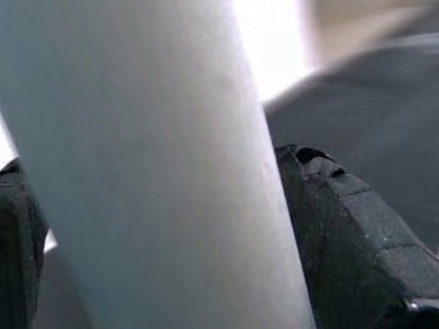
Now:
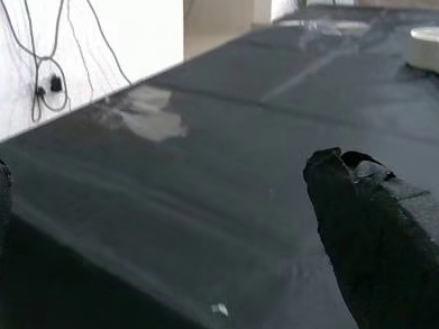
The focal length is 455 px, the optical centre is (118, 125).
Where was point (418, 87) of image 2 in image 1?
out of view
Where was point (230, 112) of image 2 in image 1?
hidden
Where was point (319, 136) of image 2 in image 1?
hidden
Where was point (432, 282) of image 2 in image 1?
on the gripper
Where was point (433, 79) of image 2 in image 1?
out of view
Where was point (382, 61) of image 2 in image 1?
out of view
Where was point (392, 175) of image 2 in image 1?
on the gripper
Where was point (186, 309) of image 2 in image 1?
out of view
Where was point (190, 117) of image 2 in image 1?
hidden
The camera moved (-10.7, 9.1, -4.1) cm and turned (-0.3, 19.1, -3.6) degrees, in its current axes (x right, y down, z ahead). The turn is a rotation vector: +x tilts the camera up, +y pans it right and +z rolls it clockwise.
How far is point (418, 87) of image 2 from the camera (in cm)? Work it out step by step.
Same point in image 1: out of view, so can't triangulate
Depth ~ 48.0 cm
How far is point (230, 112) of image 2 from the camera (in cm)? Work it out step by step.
Same point in image 1: hidden, so can't triangulate
Depth ~ 43.7 cm
